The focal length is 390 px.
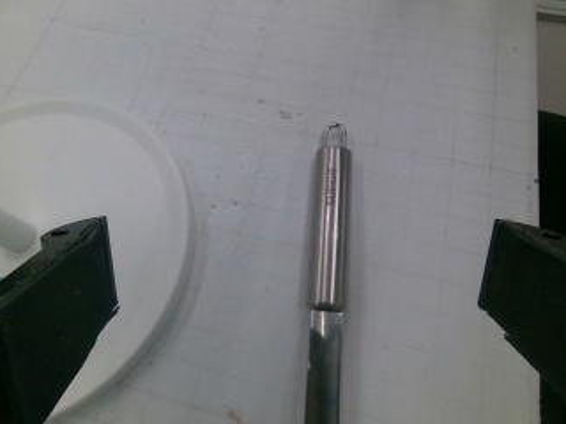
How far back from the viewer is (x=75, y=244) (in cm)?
7.7

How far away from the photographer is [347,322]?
0.213 meters

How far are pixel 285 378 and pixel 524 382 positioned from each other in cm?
12.1

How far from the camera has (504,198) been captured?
0.792 ft

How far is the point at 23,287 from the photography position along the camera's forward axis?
61mm

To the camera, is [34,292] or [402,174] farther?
[402,174]

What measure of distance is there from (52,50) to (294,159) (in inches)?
8.55

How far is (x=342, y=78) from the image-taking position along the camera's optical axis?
278 millimetres

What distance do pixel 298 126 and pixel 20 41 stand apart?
240 mm

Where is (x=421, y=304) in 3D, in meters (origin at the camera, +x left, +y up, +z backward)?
(-0.076, -0.051, -0.217)

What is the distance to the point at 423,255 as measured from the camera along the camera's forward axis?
22.7cm

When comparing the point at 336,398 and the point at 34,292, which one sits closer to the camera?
the point at 34,292

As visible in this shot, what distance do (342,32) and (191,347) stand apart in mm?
247

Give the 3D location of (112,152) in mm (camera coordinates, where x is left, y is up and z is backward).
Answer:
(112, 39, -245)

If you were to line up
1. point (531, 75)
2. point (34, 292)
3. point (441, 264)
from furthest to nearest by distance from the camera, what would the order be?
point (531, 75) > point (441, 264) > point (34, 292)

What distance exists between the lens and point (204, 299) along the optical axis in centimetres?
21.7

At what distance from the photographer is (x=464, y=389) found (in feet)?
0.656

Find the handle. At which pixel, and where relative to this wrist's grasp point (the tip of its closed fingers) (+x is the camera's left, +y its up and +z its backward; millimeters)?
(331, 257), offset (-24, -17, -97)
